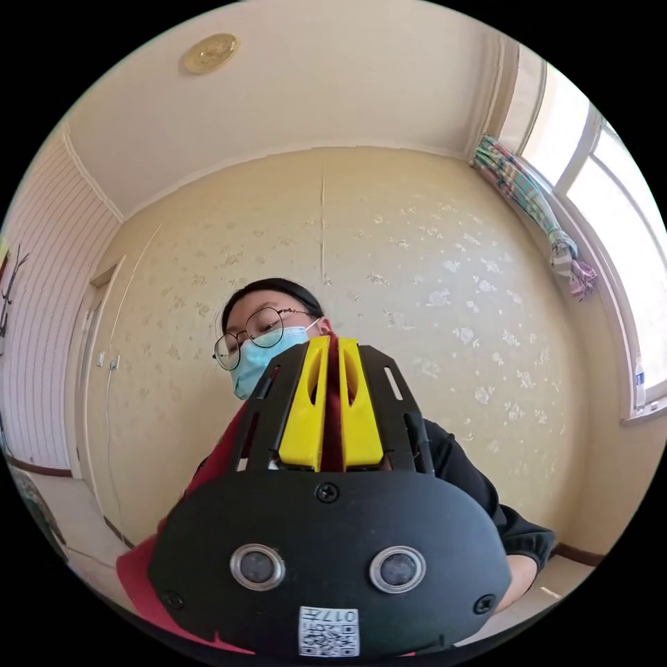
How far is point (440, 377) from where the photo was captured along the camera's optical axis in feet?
2.086

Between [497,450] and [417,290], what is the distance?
0.732m

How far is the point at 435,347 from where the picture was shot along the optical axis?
0.666 m

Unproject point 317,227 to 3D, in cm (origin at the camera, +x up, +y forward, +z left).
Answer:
(54.1, 84.7, 10.0)

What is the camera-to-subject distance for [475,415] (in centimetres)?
58.9

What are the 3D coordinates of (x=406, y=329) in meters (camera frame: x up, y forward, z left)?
(0.039, 0.689, -0.249)

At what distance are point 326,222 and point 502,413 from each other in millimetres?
1156

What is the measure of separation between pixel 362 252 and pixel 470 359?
621mm

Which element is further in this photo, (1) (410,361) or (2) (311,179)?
(2) (311,179)

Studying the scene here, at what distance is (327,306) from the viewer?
71.4 centimetres

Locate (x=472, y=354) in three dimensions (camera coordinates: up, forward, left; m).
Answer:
(-0.056, 0.650, -0.519)

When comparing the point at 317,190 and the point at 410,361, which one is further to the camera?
the point at 317,190

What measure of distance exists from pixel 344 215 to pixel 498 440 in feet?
4.010

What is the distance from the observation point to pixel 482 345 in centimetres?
65.7

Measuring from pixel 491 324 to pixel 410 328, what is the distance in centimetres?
38.6

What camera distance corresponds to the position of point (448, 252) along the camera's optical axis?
781 millimetres

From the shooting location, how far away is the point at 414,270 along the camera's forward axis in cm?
75.7

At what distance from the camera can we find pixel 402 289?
0.734 metres

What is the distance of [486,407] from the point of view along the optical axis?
1.945 feet

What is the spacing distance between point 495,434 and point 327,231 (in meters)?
1.136

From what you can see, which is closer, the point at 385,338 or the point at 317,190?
the point at 385,338
